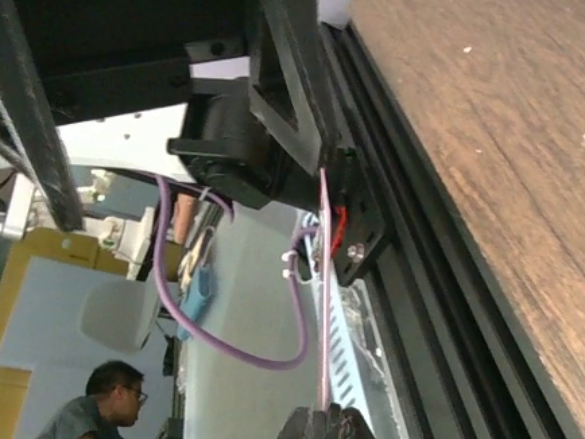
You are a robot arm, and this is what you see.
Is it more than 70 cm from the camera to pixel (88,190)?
Yes
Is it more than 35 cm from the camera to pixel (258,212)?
Yes
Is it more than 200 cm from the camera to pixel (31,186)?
No
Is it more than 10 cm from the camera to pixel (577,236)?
Yes
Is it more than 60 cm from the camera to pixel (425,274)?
No
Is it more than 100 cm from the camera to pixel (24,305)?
Yes
